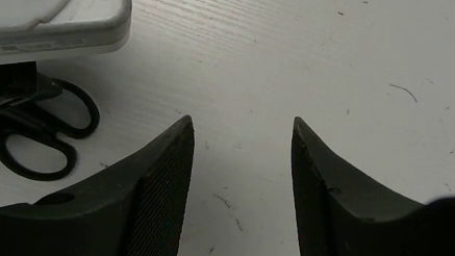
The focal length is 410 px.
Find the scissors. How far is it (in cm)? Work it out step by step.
Pixel: (25, 120)
Opposite edges: (3, 163), (89, 97)
Size in the image = √((89 − 3)² + (163 − 97)²) = 108 px
Real size ≈ 6.5 cm
Depth = focal length × real size / size in the image = 410 × 6.5 / 108 = 24.7 cm
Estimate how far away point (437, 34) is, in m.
0.325
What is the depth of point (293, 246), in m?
0.304
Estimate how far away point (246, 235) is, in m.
0.295
